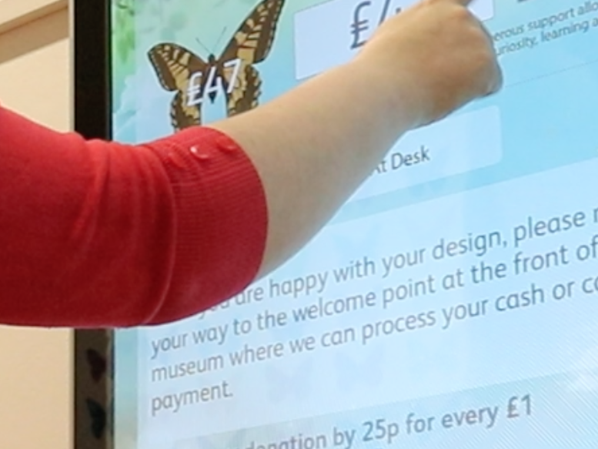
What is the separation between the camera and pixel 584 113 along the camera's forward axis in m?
1.23

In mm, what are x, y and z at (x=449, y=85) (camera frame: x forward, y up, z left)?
(1071, 83, -89)

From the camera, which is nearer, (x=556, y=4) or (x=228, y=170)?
(x=228, y=170)

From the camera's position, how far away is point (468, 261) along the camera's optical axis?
1.29 meters

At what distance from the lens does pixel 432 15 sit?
108cm

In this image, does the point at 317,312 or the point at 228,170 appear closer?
the point at 228,170

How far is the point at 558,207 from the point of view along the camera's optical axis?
1232 mm

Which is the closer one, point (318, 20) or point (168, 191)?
point (168, 191)

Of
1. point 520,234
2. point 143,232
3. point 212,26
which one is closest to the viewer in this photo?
point 143,232

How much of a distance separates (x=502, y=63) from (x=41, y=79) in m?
0.77

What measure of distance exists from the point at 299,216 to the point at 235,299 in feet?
1.66

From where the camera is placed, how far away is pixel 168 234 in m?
0.93

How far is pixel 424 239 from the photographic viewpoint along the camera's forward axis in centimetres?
133

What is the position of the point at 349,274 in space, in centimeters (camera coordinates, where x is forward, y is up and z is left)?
(138, -4, -4)

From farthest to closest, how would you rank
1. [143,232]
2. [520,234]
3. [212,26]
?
1. [212,26]
2. [520,234]
3. [143,232]

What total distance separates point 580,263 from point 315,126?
0.30 meters

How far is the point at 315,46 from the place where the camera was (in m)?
1.44

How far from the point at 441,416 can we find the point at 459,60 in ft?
1.03

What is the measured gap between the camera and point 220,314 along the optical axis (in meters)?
1.48

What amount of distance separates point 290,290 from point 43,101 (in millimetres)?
590

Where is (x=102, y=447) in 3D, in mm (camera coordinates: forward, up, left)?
(1529, -192, 168)

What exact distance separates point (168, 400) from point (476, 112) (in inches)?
15.0

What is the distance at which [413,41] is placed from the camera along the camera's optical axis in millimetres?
1066
